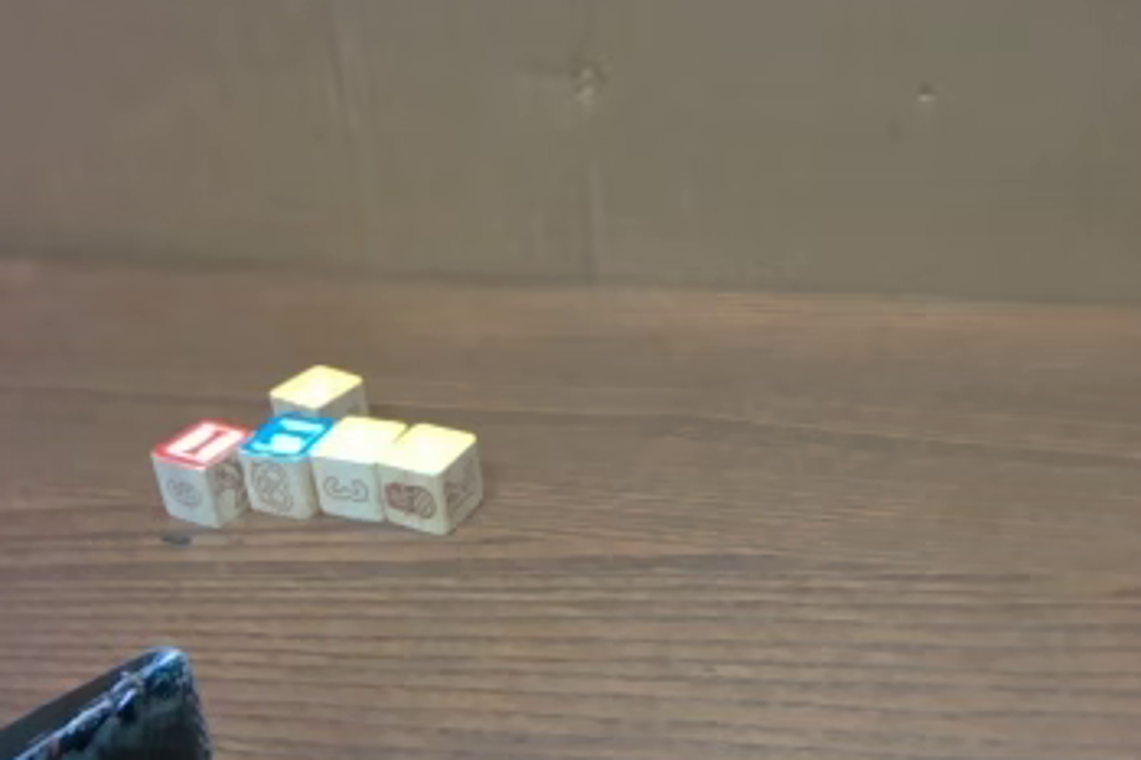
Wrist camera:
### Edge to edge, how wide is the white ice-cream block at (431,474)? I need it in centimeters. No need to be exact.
4 cm

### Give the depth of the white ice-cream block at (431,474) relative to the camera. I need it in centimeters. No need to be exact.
41 cm

